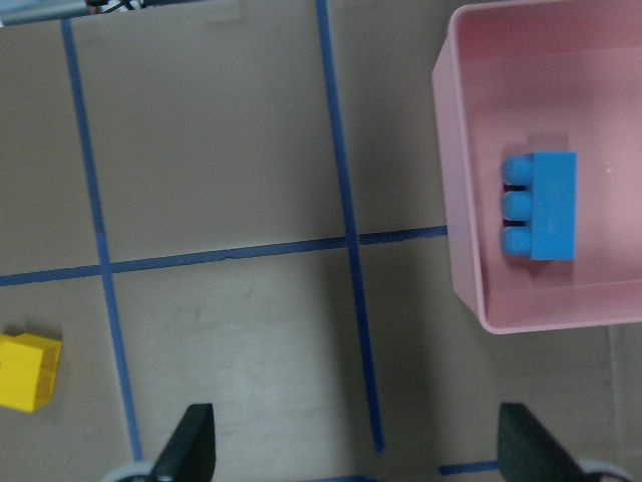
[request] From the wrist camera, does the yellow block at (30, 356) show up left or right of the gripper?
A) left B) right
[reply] A
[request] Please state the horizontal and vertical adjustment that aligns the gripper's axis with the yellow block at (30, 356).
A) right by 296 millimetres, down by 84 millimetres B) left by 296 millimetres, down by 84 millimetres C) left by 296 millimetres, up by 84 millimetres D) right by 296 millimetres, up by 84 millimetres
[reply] B
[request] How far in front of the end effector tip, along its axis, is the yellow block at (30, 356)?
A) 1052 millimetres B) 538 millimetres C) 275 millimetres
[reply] C
